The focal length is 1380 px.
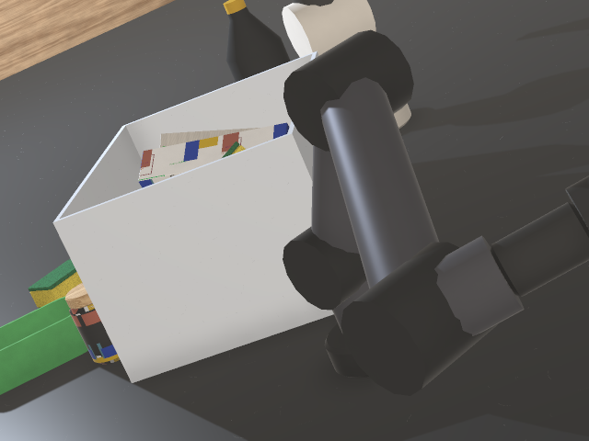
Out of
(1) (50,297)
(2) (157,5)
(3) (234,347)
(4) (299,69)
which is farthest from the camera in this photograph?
(2) (157,5)

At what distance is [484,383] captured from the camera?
1.29 m

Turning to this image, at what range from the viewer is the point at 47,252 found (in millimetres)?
2390

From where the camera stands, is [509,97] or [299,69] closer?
[299,69]

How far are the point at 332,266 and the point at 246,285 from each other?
10.22 inches

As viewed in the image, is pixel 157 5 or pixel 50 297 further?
pixel 157 5

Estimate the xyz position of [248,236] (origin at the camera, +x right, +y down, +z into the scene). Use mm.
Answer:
(-53, 18, 1578)

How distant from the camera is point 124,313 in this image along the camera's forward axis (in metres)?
1.62

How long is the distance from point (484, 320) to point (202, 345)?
2.213 feet

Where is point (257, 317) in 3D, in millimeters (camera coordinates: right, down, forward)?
(-44, 113, 1612)

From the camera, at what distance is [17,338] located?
1898 mm

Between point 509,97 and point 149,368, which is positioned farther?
point 509,97

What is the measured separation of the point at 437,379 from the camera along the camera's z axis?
134.0 centimetres

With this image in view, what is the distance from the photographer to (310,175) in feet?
5.09

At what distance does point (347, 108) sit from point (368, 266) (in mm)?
189

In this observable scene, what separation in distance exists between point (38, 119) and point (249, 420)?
2447 mm

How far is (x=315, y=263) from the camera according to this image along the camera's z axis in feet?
4.52

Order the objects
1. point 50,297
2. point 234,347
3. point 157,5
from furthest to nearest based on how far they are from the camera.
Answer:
1. point 157,5
2. point 50,297
3. point 234,347

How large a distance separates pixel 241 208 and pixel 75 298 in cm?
28.7

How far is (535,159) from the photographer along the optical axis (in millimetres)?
1822

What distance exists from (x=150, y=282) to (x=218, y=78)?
1.69 m

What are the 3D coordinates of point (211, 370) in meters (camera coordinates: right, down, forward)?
(-0.096, 0.174, 1.593)

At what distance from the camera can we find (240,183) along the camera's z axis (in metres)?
1.56
